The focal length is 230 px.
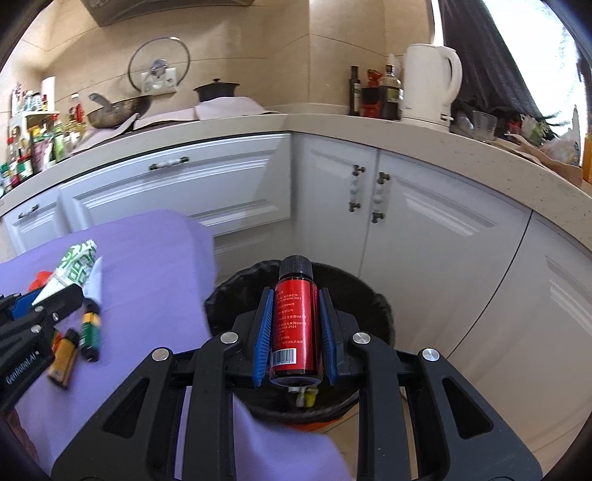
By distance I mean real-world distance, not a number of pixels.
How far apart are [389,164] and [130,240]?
0.516 metres

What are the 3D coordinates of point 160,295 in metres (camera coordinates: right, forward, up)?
(-0.153, 0.216, -0.063)

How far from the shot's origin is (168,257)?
0.278 m

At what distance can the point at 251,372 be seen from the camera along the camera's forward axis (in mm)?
64

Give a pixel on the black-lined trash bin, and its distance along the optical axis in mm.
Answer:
[381,315], 299 mm

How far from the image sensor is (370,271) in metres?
0.574

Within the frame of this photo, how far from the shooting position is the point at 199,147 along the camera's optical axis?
1.870 ft

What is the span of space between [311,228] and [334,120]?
0.389 metres

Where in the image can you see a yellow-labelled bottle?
(64, 357)

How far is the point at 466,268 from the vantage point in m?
0.327

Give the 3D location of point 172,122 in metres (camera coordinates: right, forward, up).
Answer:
(-0.393, 0.577, 0.369)

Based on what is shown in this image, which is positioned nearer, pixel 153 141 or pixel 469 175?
pixel 469 175

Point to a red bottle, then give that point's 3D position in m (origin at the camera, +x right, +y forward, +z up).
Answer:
(293, 326), at (-0.001, 0.098, -0.039)

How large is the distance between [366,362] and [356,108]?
3.180 ft

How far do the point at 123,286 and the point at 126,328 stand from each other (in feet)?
0.245

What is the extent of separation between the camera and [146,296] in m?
0.213

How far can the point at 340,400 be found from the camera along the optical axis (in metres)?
0.194

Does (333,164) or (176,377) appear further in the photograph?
(333,164)

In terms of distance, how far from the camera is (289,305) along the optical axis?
10.6cm

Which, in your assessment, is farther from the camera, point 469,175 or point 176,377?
point 469,175

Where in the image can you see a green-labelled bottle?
[90, 333]
